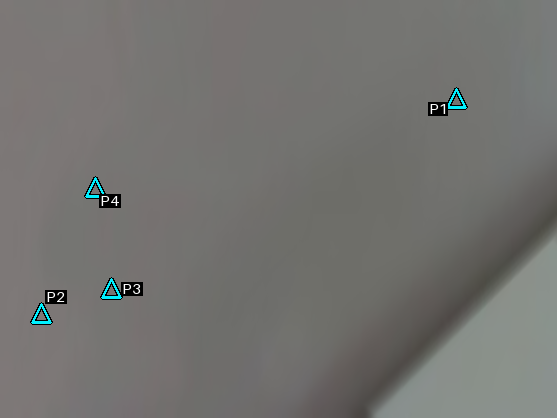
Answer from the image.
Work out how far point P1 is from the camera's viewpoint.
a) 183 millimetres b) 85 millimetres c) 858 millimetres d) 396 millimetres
d
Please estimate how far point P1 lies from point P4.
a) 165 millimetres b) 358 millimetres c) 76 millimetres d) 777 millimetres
a
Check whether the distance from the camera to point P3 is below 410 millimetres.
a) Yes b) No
a
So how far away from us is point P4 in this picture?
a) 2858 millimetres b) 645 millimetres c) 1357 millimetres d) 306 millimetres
d
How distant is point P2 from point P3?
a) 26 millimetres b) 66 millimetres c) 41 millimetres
a
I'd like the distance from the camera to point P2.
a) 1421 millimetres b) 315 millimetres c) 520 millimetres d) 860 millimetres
b
